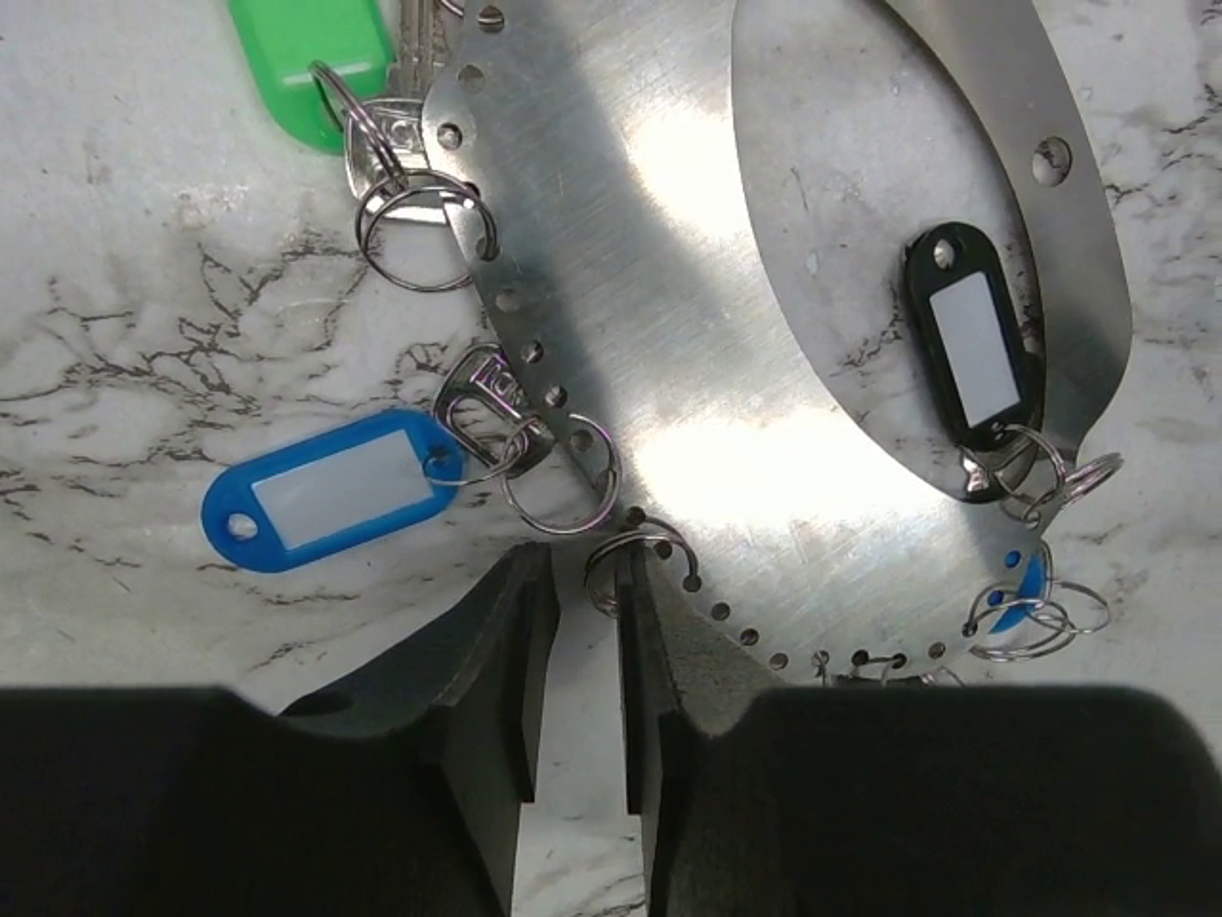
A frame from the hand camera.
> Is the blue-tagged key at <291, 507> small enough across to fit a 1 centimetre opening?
Nope
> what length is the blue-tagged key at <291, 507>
1.9 inches
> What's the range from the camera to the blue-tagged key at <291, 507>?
5.5 inches
